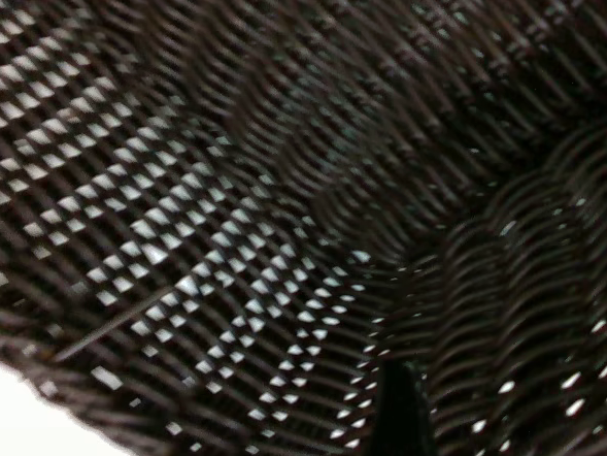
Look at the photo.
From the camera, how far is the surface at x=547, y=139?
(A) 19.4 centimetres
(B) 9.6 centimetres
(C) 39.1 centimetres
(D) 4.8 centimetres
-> (A) 19.4 centimetres
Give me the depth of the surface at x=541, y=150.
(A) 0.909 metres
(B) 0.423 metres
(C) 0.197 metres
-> (C) 0.197 metres
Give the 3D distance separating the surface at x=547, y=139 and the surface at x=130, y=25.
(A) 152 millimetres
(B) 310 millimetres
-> (A) 152 millimetres
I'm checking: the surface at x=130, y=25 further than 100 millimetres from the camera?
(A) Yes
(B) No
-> (A) Yes
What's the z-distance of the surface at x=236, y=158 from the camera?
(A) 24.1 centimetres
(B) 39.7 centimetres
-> (A) 24.1 centimetres
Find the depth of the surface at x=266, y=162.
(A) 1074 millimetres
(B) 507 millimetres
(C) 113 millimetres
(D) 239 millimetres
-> (D) 239 millimetres
